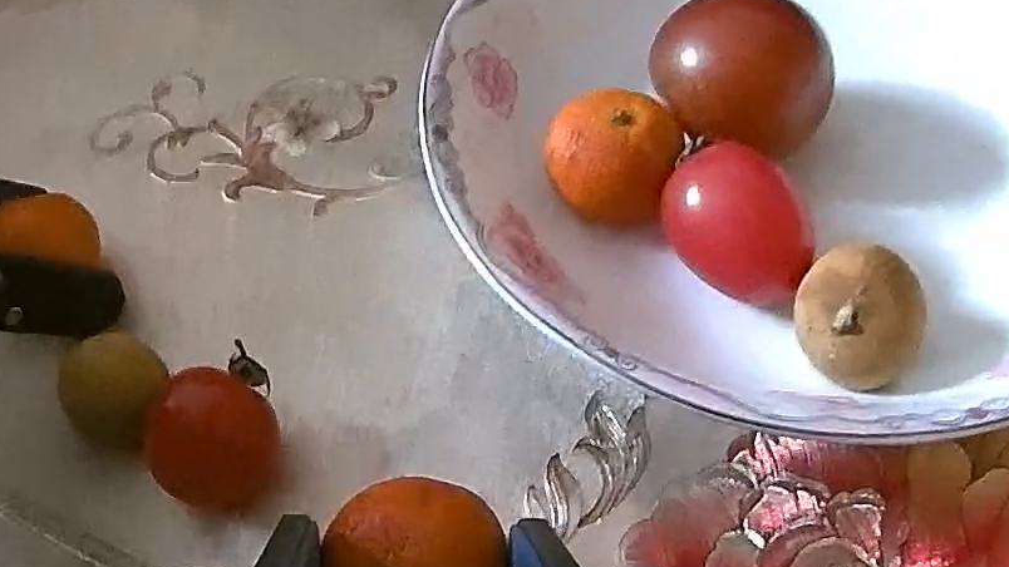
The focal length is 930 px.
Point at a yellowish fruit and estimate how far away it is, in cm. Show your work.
Position in the image: (111, 388)
Edge pixels: (84, 441), (129, 333)
Size in pixels = √((129 - 84)² + (441 - 333)²) = 117 px
Real size ≈ 2.7 cm
Depth = focal length × real size / size in pixels = 930 × 2.7 / 117 = 21.5 cm
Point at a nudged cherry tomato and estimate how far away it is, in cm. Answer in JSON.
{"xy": [213, 438], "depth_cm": 18.7}
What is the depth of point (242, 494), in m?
0.20
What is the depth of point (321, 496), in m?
0.20
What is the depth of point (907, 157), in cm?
20.6
